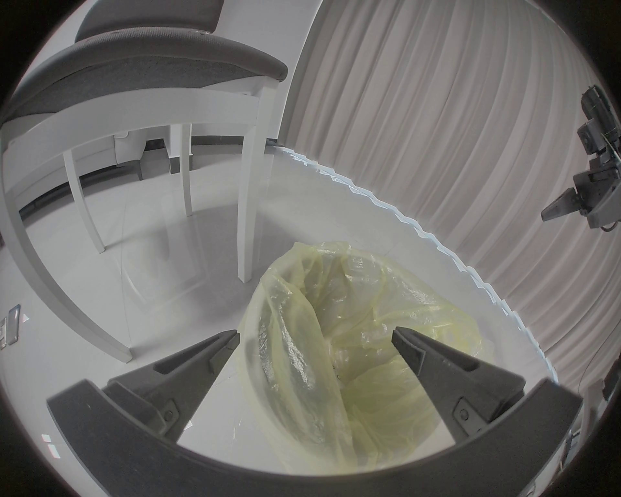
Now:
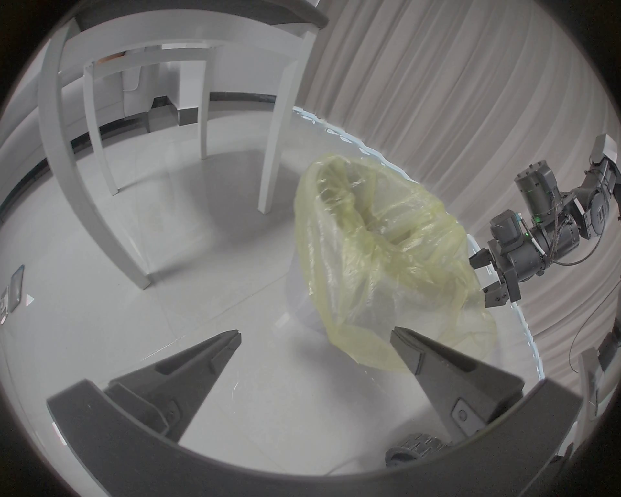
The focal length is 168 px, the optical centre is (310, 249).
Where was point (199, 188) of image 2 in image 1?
[182, 251]
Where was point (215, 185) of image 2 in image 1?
[198, 247]
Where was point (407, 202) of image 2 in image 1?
[388, 287]
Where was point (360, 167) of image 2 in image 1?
[330, 256]
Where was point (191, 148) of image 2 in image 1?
[178, 202]
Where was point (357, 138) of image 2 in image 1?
[347, 178]
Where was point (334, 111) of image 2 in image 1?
[324, 151]
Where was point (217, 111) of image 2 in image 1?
[212, 155]
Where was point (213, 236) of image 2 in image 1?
[193, 308]
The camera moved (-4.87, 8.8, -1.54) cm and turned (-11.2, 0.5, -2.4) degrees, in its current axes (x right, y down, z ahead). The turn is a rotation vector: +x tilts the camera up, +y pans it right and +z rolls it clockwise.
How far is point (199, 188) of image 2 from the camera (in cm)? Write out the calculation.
Same point in image 1: (182, 251)
Lens distortion: too large to triangulate
Depth ≈ 42.0 cm
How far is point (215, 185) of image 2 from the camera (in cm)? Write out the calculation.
Same point in image 1: (198, 247)
Lens distortion: too large to triangulate
Depth ≈ 44.8 cm
